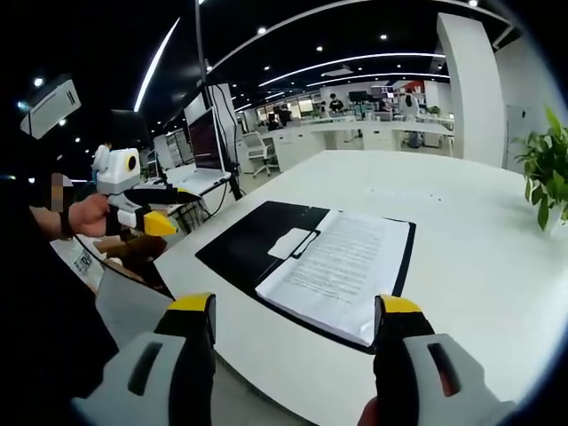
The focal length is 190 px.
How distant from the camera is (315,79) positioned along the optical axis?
4812 mm

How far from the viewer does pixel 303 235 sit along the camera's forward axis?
17.44 inches

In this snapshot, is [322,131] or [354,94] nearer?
[322,131]

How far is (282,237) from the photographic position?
457 mm

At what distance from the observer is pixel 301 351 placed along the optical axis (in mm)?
211

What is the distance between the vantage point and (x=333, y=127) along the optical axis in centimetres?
255.3

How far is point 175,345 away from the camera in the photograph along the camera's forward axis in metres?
0.07

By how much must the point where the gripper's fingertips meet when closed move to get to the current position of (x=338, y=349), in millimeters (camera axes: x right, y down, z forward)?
(60, 116, 77)

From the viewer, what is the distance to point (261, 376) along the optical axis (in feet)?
0.60

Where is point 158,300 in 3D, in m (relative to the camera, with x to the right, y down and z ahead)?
(-0.280, 0.175, 0.294)

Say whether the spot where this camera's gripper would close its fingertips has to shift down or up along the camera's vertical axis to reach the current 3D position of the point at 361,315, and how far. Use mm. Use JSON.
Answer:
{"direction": "down", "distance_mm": 76}

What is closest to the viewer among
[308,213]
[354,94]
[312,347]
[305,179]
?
[312,347]

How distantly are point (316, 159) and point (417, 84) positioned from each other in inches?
274.60

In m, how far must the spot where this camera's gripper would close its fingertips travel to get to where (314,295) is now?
0.17

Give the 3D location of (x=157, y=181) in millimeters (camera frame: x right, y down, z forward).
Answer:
(-983, -265, 1109)

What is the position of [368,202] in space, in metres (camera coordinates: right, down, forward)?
(0.223, -0.043, 0.508)

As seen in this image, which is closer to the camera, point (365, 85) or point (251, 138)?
point (251, 138)

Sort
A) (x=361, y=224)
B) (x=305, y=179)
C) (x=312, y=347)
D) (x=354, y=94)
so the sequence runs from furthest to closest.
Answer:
(x=354, y=94)
(x=305, y=179)
(x=361, y=224)
(x=312, y=347)

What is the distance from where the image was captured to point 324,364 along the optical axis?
0.19 metres

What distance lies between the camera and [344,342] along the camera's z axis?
8.26 inches

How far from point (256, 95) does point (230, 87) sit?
0.88m

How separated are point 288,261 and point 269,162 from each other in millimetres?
3342

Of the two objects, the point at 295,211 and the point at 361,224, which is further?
the point at 295,211

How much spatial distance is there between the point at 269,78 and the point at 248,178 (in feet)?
11.76

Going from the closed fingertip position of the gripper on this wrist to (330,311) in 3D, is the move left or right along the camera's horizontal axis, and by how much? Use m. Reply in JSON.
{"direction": "right", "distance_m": 0.053}

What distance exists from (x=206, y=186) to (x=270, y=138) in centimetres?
296.0

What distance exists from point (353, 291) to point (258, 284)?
0.578ft
